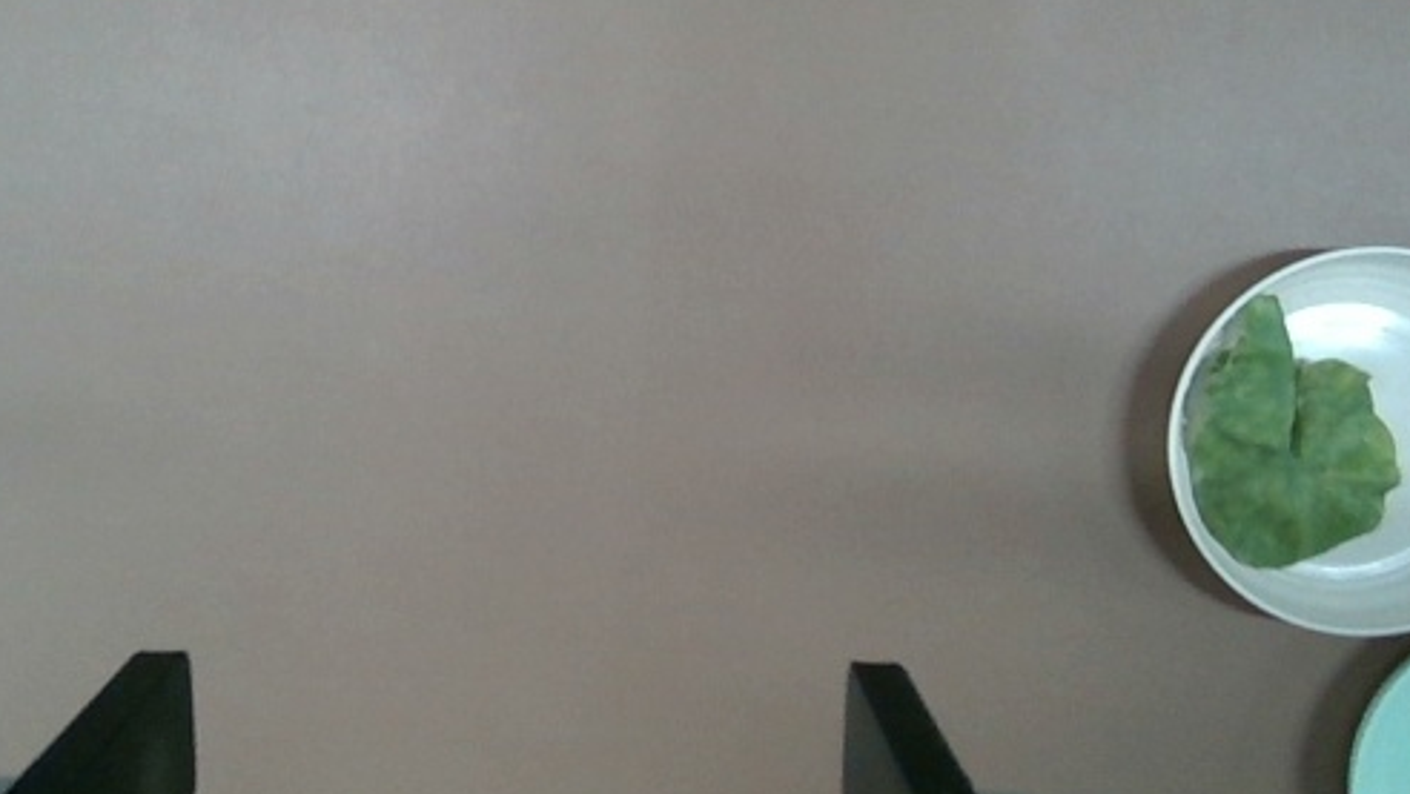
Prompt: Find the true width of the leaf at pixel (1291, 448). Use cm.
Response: Roughly 9.6 cm.

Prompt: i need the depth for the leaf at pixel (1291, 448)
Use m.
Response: I'd estimate 0.562 m.

